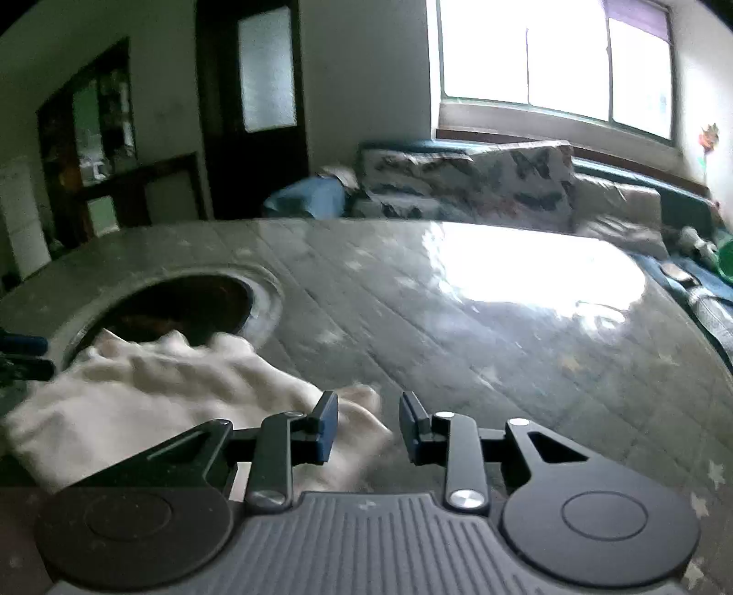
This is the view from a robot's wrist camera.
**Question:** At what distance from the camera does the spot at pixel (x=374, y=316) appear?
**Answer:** 1.0 feet

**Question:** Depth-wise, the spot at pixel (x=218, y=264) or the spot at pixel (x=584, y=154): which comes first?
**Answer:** the spot at pixel (x=218, y=264)

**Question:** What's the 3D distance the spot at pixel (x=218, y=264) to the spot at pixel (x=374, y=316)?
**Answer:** 0.8 feet

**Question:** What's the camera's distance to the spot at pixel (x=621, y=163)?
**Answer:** 5.4 feet

